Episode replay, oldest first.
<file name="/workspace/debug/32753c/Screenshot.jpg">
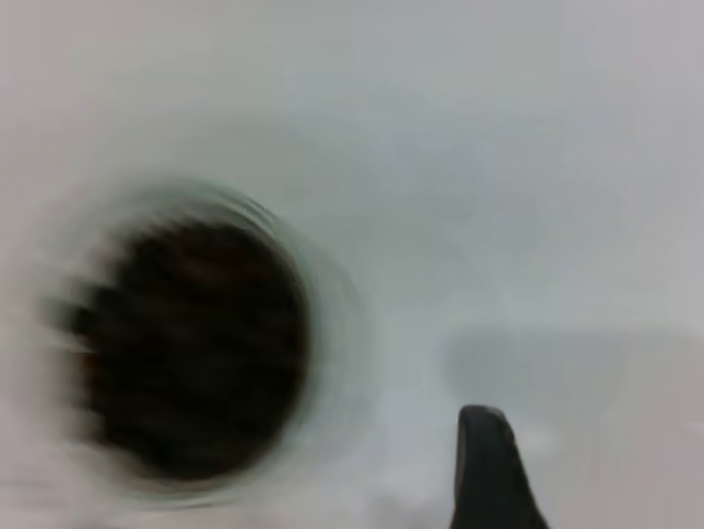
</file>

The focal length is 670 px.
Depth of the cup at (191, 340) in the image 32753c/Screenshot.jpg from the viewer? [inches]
8.5
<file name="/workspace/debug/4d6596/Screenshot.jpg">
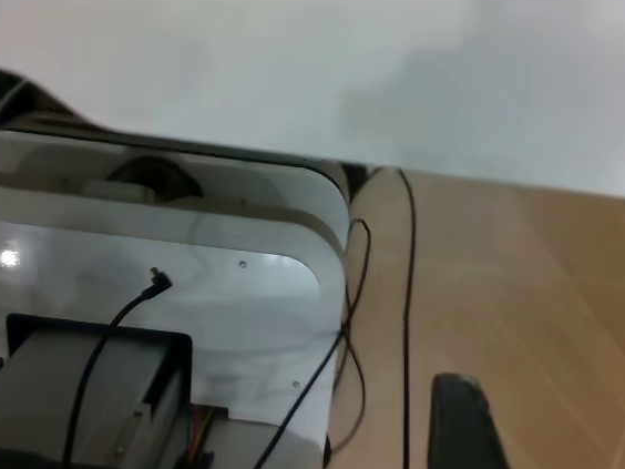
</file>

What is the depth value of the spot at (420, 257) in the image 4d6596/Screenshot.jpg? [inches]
48.3
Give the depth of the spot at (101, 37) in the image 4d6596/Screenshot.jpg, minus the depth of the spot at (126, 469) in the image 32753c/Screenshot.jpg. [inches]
4.8
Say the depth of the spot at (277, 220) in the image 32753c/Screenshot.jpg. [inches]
11.1
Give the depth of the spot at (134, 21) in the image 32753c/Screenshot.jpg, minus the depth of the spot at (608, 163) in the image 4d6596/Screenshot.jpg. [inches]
-2.1
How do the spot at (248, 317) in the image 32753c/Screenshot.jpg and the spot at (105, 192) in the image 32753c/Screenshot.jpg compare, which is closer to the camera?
spot at (248, 317) in the image 32753c/Screenshot.jpg
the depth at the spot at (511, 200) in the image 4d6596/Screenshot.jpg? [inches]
46.4
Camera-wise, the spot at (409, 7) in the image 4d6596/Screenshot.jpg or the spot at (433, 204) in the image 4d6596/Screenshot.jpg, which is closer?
spot at (409, 7) in the image 4d6596/Screenshot.jpg
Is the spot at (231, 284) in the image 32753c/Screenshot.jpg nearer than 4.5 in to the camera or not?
No.
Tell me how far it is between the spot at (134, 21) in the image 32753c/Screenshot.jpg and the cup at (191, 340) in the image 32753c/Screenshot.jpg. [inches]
6.5
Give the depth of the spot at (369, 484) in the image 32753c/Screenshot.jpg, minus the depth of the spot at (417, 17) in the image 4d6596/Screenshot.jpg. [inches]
-2.6
